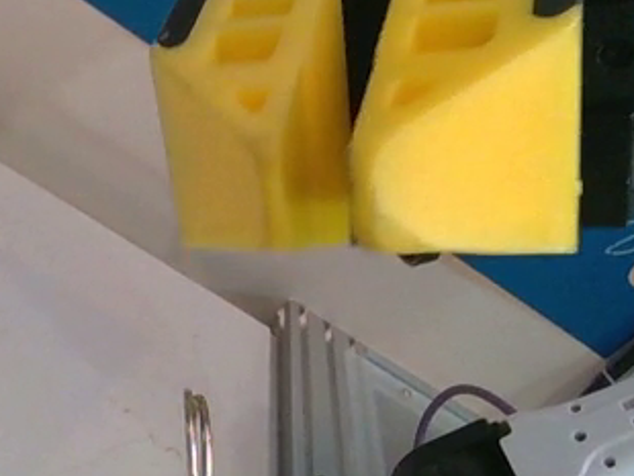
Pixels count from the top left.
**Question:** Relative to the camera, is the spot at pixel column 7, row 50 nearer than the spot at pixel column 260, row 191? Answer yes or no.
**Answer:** No

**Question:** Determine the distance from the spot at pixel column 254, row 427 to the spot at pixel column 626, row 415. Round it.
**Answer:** 25 centimetres

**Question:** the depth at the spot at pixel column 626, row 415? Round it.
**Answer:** 42 centimetres

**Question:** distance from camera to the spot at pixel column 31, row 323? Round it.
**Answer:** 50 centimetres

